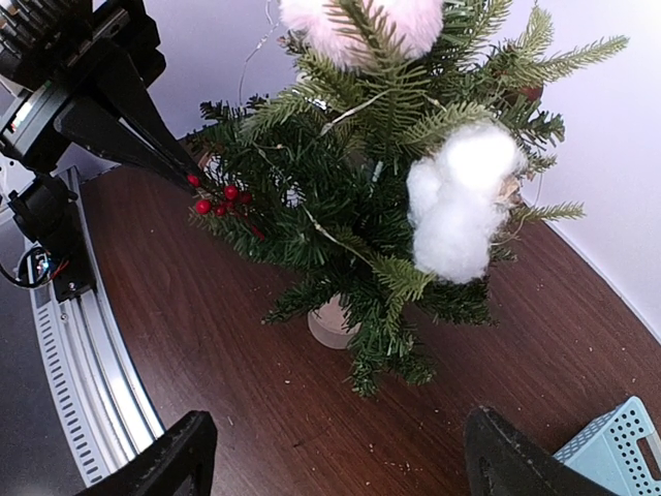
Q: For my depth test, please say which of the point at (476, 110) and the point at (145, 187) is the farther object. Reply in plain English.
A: The point at (145, 187) sits farther back.
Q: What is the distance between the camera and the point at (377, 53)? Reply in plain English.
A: Estimated at 10.7 cm.
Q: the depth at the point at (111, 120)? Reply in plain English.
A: Around 13.1 cm.
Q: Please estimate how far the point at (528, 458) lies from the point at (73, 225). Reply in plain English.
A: Approximately 65.0 cm.
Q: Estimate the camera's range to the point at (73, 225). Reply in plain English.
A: The camera is 48.1 cm from the point at (73, 225).
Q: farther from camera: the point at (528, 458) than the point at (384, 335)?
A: nope
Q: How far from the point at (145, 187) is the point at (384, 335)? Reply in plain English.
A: Close to 53.0 cm.
